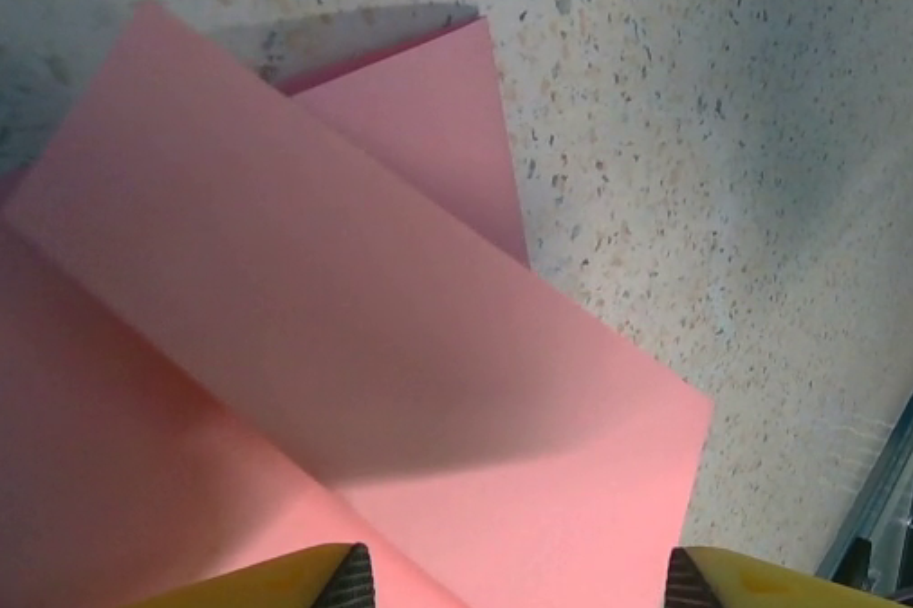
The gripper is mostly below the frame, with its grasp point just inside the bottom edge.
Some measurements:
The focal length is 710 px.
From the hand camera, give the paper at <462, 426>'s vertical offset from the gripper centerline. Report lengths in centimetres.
Up by 1.4 centimetres.
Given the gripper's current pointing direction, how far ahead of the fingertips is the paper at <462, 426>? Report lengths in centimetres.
1.5 centimetres.
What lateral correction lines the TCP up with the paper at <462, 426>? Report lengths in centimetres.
Left by 0.8 centimetres.
